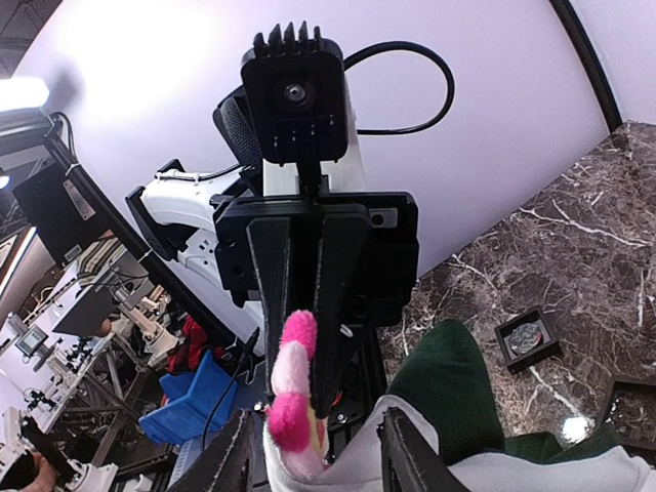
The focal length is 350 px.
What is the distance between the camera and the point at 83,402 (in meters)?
2.607

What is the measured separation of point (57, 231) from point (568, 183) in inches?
42.97

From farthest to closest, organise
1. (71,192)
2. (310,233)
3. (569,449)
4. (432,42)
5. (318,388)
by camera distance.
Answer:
(71,192) > (432,42) > (569,449) > (310,233) > (318,388)

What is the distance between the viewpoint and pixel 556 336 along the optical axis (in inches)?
13.73

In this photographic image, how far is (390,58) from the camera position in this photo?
1.807 feet

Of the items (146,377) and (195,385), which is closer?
(195,385)

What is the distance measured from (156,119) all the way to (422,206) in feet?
1.761

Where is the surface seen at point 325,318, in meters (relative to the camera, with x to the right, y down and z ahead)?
(0.002, 0.025, 0.120)

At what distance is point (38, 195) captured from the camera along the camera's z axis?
62.5cm

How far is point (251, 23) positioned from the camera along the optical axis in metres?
0.526

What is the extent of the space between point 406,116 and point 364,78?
101 mm

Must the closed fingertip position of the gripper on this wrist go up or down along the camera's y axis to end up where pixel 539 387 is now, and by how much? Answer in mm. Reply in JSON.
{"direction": "down", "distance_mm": 106}

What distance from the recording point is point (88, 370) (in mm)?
2782

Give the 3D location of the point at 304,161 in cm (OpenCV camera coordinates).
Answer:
(-0.5, -3.4, 13.8)

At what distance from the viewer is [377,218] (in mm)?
168

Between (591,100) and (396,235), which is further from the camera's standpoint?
(591,100)

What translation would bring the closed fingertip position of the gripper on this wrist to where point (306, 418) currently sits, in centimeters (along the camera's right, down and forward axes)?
(-0.4, -0.4, -0.4)

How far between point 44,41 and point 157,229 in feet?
1.872

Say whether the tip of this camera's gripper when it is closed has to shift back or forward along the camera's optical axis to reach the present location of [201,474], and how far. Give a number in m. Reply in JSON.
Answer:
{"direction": "back", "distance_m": 0.034}

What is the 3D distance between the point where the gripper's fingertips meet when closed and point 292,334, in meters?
0.029

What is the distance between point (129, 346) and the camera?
3.156 meters

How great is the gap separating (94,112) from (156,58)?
174mm

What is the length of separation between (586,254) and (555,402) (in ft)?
0.750

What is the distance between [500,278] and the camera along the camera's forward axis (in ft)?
1.631

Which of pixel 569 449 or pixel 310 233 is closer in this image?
pixel 310 233

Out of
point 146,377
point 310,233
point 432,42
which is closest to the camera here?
point 310,233

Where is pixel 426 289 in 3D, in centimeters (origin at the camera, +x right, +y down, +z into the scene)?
(19.5, 7.7, 60.9)
